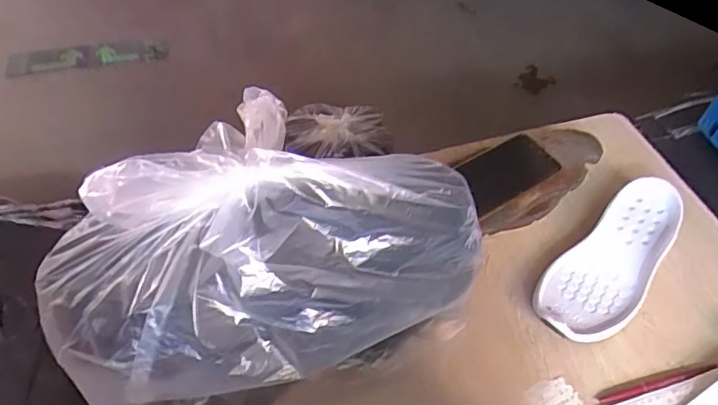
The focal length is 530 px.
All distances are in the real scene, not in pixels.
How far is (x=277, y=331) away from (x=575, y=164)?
0.490m

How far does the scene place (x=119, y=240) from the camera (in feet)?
1.089

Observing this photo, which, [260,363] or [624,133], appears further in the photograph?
[624,133]

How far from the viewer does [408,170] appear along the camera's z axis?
382mm

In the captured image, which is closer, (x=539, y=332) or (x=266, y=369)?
(x=266, y=369)

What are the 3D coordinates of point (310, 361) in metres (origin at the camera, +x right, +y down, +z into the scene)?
(-0.034, 0.111, 0.366)

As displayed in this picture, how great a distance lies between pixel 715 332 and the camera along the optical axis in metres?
0.600

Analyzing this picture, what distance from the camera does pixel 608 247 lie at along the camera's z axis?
0.638m

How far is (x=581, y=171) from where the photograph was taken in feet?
2.234

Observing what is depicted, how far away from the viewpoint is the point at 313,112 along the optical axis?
58.14 inches

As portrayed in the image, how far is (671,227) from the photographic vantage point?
0.646 metres

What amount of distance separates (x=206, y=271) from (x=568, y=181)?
0.495m

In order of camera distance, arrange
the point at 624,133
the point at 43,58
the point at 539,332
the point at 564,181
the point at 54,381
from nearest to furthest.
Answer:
the point at 539,332, the point at 564,181, the point at 624,133, the point at 54,381, the point at 43,58

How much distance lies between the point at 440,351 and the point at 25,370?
0.985m

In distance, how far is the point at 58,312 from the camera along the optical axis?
34.6 centimetres

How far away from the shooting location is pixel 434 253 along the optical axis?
0.387m

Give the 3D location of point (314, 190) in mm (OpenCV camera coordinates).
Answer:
(-28, -8, 333)

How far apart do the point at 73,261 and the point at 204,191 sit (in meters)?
0.120

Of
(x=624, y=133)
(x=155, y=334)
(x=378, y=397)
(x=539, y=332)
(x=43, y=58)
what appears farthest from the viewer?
(x=43, y=58)

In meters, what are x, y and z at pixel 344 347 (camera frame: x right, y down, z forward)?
(-0.010, 0.099, 0.362)

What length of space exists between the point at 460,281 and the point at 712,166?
0.674m

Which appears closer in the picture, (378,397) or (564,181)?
(378,397)

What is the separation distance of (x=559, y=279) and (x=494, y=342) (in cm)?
11.4
